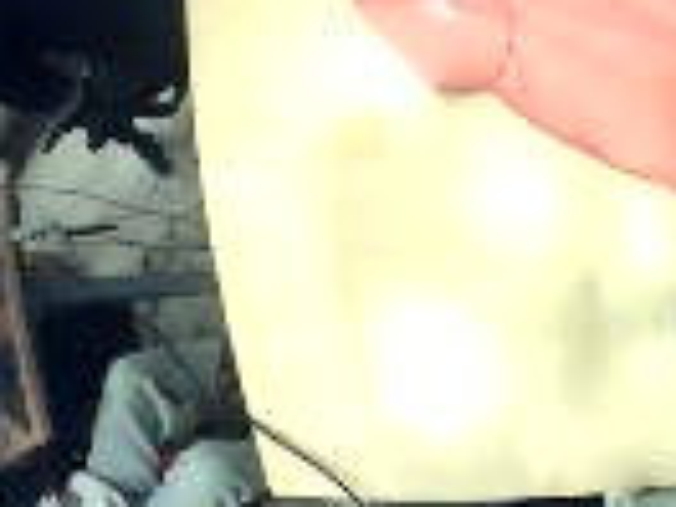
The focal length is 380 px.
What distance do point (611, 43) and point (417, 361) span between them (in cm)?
31.1

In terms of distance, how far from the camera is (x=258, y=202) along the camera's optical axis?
16.81 inches

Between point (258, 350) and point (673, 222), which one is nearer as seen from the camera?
point (673, 222)

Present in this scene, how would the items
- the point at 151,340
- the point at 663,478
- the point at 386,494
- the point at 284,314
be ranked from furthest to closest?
the point at 151,340, the point at 284,314, the point at 386,494, the point at 663,478

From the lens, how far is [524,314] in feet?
0.91

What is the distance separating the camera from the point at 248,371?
0.43 m

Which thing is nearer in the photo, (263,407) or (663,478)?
(663,478)

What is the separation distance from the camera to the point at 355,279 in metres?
0.36

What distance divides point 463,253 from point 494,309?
0.174ft

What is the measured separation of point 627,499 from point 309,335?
1.138 feet

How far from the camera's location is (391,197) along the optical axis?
34.5 centimetres

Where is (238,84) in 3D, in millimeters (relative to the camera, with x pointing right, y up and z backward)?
(-121, 208, -458)

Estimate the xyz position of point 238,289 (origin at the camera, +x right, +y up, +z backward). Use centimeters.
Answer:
(-11.5, -3.9, -43.9)

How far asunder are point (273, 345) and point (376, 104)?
0.871 feet

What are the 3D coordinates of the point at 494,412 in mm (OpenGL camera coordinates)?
(131, -129, -283)

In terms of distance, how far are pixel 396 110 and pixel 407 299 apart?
0.17 meters

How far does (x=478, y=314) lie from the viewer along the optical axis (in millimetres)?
297

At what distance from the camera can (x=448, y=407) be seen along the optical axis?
0.30 metres

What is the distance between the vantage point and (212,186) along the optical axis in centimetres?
46.8

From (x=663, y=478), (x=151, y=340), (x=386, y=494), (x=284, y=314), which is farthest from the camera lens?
(x=151, y=340)

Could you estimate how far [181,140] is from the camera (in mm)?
1781

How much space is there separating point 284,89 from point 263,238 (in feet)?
0.54

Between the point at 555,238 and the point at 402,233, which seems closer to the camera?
the point at 555,238
